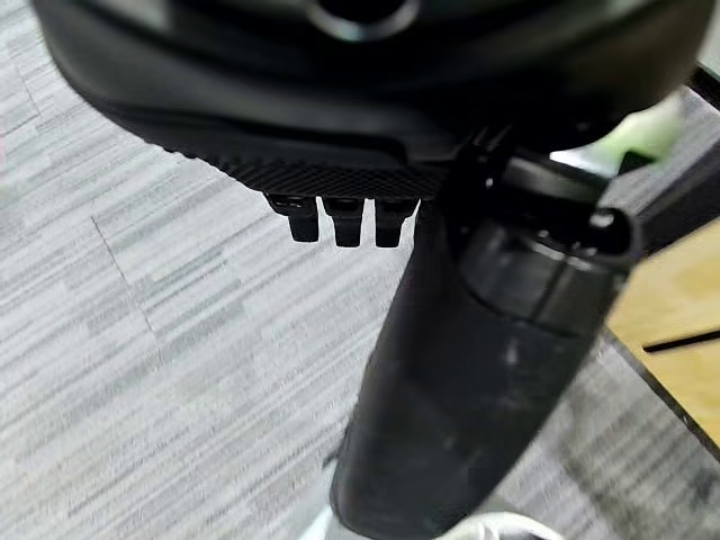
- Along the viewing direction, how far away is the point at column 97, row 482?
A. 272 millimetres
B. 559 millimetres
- B. 559 millimetres
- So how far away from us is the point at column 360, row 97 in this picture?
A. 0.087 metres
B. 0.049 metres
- B. 0.049 metres
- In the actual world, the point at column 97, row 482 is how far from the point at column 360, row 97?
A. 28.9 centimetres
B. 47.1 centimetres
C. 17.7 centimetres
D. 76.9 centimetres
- D. 76.9 centimetres
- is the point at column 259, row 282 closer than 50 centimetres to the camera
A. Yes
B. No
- B. No
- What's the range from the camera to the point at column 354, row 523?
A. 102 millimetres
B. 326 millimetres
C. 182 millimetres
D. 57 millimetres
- A. 102 millimetres
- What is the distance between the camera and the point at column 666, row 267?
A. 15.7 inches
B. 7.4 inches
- A. 15.7 inches
